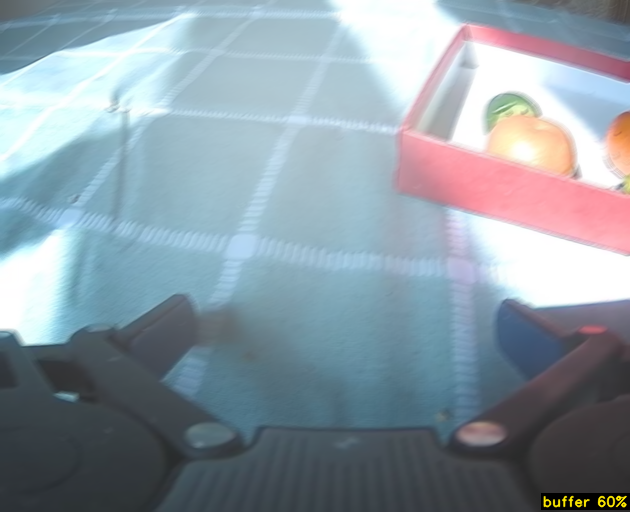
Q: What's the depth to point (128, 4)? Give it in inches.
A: 19.0 inches.
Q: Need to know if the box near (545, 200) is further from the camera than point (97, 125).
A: No.
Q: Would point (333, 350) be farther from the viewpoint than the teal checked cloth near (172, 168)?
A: No.
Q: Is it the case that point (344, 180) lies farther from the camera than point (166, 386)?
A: Yes.
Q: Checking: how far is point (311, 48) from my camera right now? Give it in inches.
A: 13.7 inches.
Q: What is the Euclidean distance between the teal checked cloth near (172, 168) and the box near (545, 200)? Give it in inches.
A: 7.1 inches.
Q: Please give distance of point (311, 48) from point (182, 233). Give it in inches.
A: 8.9 inches.
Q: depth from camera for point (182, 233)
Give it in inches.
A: 7.7 inches.
